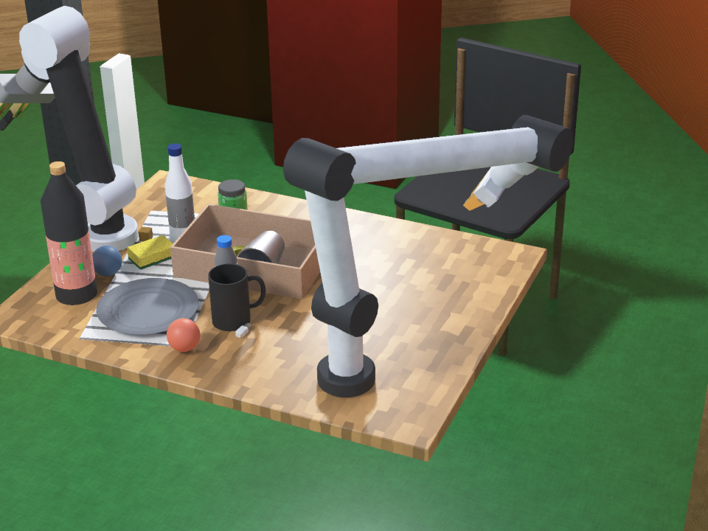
**What distance is there between the bottle @ [68, 239] and the sponge @ [150, 252]? In m, please.**
0.24 meters

**closer one? the bottle @ [68, 239] / pixel [148, 463]**
The bottle @ [68, 239]

**How far is pixel [330, 169] away from pixel [249, 211]? In m, please.**
0.79 meters

**What's the depth to the sponge @ [150, 252]? In m, please.**
2.87 meters

**Which has the larger distance to the camera, pixel [155, 279] or pixel [107, 380]?**
Pixel [107, 380]

**How much distance separates the camera from pixel [372, 155]? In m, please.**
2.23 meters

**Please determine whether pixel [330, 169] is closer to the camera than pixel [188, 344].**
Yep

